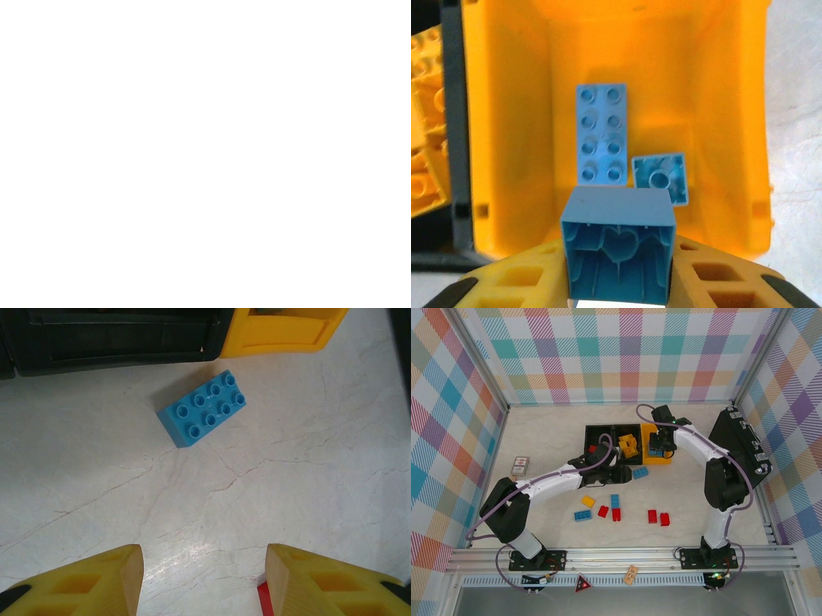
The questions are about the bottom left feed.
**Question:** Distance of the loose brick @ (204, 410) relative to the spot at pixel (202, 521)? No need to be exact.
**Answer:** about 9 centimeters

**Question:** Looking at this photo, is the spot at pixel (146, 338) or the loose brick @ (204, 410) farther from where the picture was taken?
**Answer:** the loose brick @ (204, 410)

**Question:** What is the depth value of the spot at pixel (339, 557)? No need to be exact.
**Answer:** about 30 centimeters

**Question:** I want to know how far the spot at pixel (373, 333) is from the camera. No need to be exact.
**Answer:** about 34 centimeters

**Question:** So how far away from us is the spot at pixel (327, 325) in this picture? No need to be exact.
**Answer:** about 21 centimeters

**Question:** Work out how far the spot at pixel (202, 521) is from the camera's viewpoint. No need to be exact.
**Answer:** about 20 centimeters

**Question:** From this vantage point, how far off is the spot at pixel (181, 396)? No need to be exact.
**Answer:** about 20 centimeters

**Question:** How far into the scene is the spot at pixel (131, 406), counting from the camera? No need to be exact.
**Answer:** about 18 centimeters

